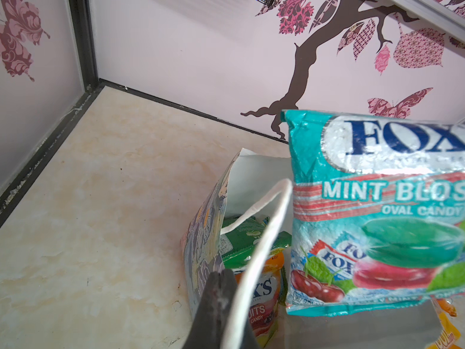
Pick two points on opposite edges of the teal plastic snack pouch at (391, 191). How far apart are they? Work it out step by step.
Real size ≈ 12.0 cm
Edges: (391, 118), (391, 308)
Size in pixels = 308 - 118 = 190 px
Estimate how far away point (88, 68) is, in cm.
53.9
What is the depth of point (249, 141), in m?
0.64
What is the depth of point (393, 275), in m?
0.12
